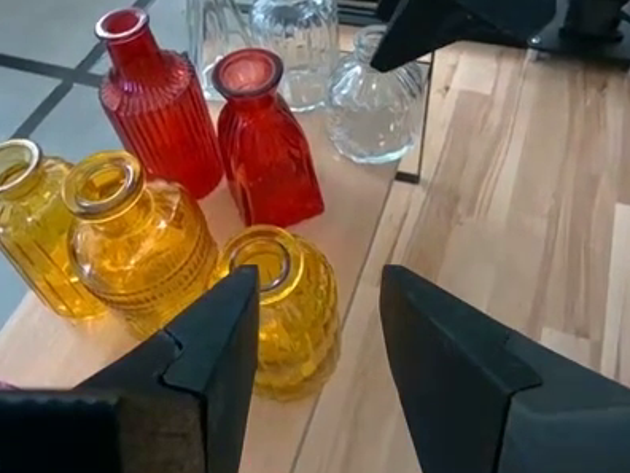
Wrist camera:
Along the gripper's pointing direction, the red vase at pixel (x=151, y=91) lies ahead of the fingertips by 19.6 cm.
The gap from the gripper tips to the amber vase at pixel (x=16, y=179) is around 19.2 cm.
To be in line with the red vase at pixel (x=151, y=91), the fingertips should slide 8.3 cm to the left.
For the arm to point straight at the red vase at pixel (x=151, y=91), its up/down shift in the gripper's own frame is 1.4 cm up.
